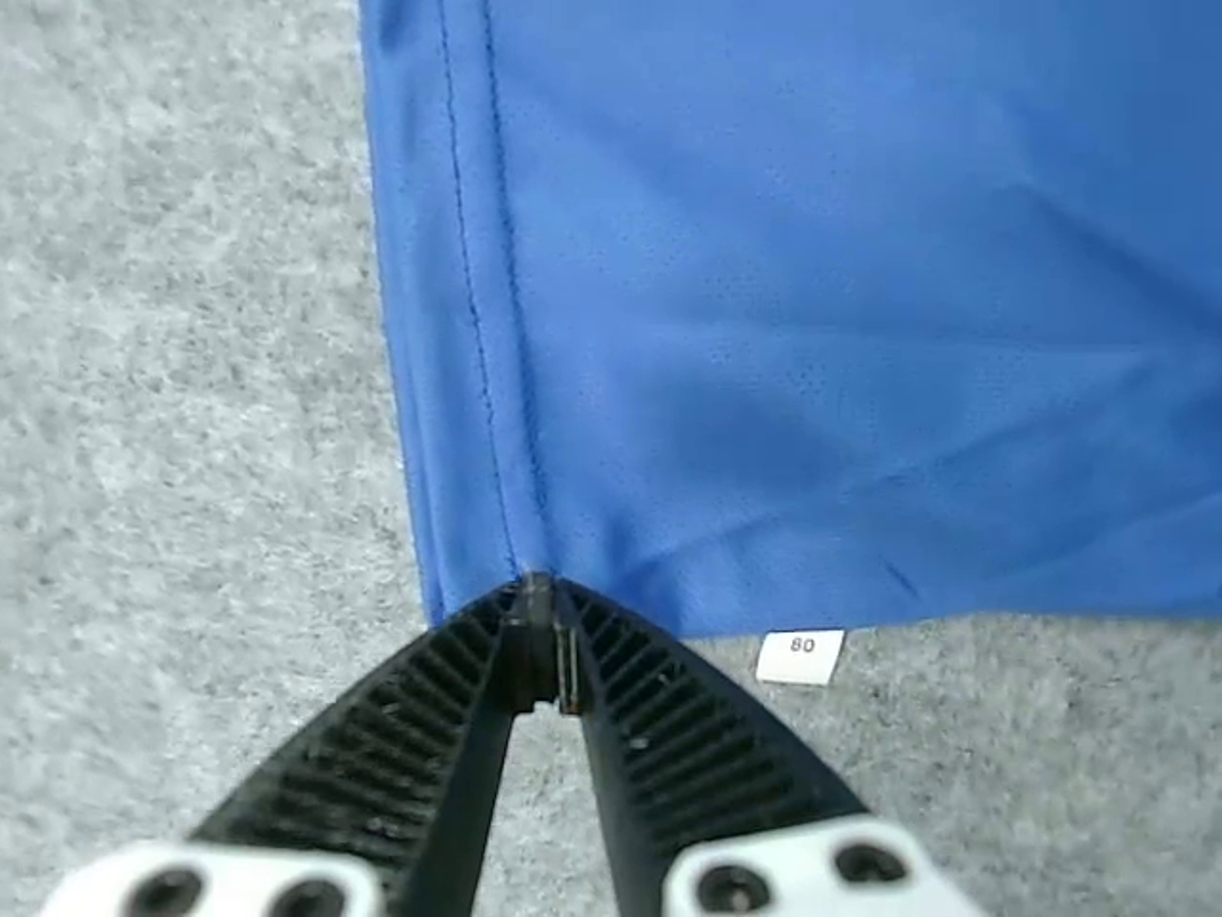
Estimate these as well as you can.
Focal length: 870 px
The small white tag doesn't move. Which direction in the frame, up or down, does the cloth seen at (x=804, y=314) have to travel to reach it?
down
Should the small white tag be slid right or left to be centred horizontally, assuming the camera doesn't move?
left
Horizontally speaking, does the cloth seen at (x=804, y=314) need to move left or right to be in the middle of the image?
left
